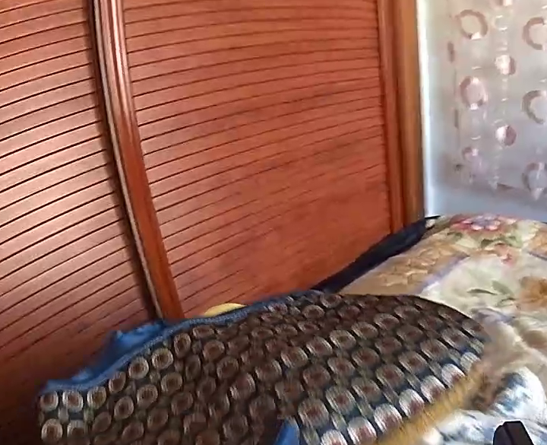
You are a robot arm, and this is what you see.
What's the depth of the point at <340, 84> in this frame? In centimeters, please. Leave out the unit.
118.3
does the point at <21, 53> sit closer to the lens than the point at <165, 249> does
yes
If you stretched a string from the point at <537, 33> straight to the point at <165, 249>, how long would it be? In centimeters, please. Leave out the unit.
173.7
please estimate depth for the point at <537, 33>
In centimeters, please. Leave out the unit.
173.7
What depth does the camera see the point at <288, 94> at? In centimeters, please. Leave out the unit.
108.8
